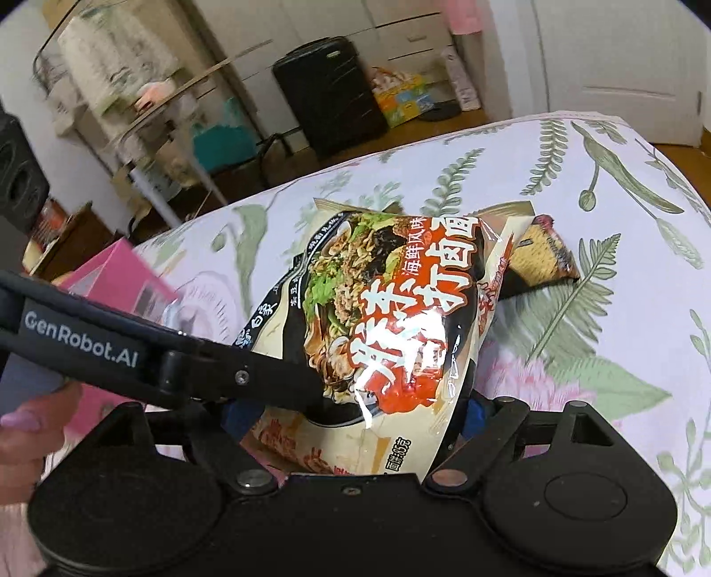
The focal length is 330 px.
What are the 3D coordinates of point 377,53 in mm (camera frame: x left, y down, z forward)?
(-134, -1225, 1241)

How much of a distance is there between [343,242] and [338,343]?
60 millimetres

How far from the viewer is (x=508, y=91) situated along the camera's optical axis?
34.22 inches

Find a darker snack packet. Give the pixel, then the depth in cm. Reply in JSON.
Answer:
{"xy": [546, 257], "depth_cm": 17.9}

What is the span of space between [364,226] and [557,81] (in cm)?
117.3

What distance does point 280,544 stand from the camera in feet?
0.135

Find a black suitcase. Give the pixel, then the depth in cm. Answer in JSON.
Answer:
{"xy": [329, 97], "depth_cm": 123.5}

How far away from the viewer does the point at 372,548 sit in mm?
41

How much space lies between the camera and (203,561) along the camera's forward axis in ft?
0.115

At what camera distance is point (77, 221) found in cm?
102.6

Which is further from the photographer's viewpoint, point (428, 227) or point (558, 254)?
point (558, 254)

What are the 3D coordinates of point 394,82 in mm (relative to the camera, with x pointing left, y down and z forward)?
(-208, -1053, 1273)

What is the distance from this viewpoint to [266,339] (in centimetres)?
15.1

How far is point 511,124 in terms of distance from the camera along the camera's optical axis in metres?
0.325

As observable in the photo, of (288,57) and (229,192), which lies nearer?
(288,57)

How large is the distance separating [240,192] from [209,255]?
116.8 cm

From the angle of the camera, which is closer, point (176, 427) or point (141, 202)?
point (176, 427)

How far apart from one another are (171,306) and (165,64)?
158.7cm

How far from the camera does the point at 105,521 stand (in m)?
0.036

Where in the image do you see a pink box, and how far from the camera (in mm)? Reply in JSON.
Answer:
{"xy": [116, 279], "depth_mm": 275}
